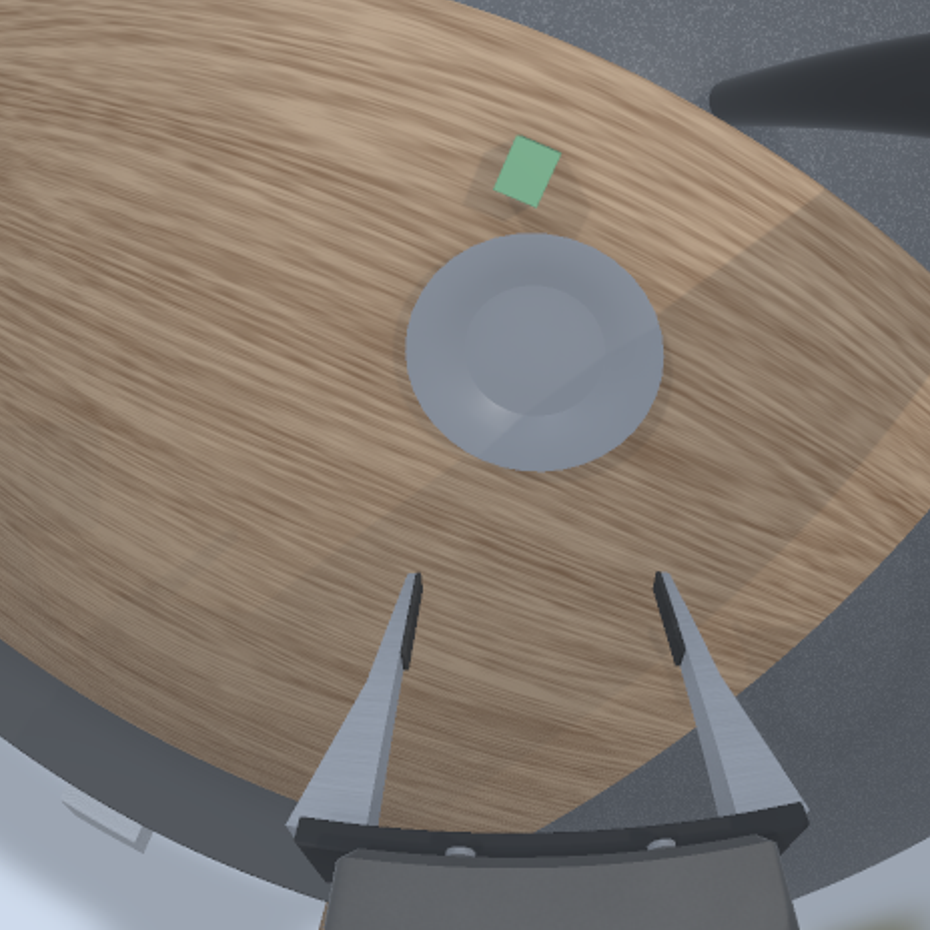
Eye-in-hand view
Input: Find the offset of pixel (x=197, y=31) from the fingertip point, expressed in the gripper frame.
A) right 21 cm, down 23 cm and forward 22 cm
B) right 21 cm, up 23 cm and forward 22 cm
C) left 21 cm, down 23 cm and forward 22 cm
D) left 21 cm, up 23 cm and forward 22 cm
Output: D)
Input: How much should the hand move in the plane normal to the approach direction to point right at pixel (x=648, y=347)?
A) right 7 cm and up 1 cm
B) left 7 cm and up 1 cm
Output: A)
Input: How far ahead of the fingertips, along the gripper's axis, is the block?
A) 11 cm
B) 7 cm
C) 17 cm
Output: C)
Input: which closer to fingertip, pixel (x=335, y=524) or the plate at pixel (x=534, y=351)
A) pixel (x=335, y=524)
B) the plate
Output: B)
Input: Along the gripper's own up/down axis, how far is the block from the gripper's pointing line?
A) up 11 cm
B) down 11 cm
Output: A)
